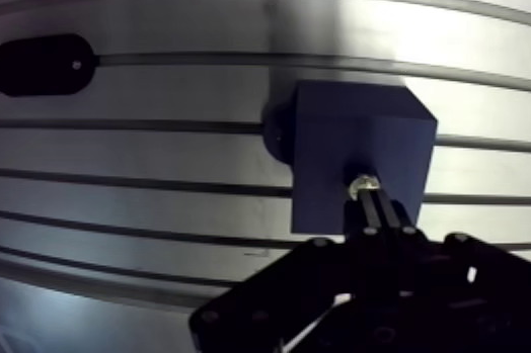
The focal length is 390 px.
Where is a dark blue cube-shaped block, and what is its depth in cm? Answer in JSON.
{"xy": [365, 123], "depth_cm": 19.5}
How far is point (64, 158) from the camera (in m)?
0.28
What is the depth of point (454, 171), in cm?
28.4
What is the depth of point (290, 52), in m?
0.25
